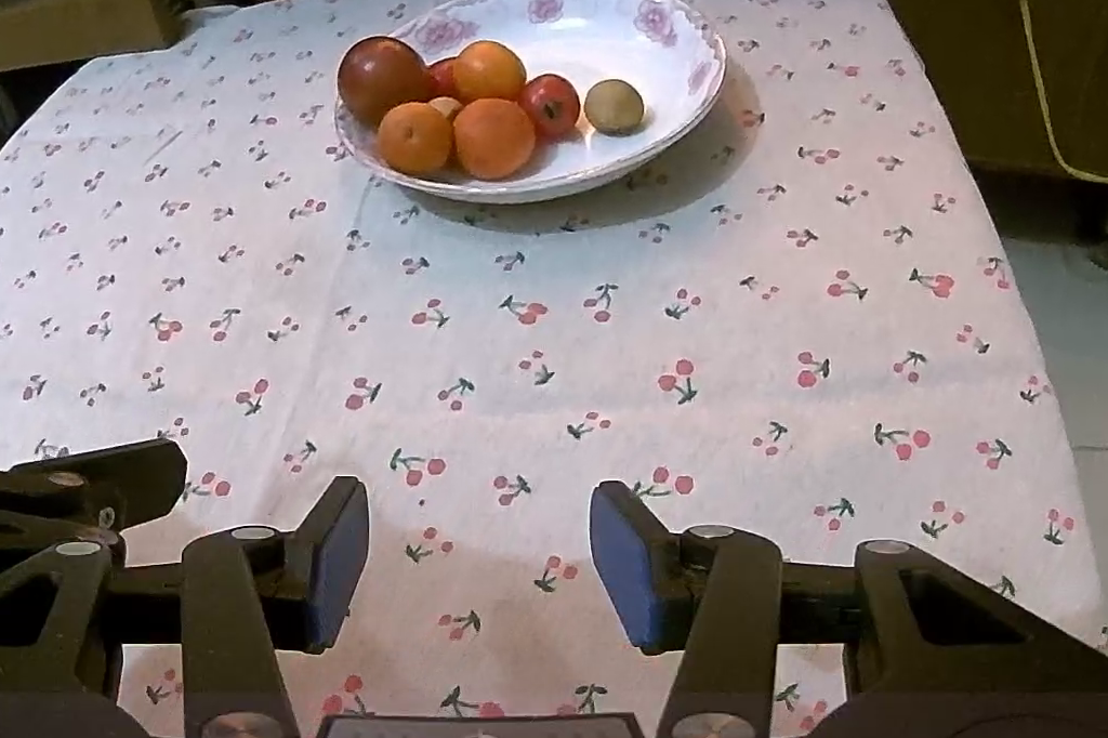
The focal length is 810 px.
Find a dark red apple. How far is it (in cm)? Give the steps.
Position in the image: (384, 76)
Edges: (342, 99), (419, 55)
Apparent span = sqrt((419 - 342)^2 + (99 - 55)^2) = 89 px
Actual span: about 4.1 cm
Depth = focal length * actual span / apparent span = 810 * 4.1 / 89 = 37.3 cm
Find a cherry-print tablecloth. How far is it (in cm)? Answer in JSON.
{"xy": [478, 321], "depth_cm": 30.7}
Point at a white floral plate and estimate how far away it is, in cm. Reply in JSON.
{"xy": [668, 55], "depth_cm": 38.2}
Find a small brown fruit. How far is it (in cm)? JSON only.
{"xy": [612, 105], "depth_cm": 34.8}
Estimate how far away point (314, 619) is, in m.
0.091
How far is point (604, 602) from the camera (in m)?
0.221
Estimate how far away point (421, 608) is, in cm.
23.0
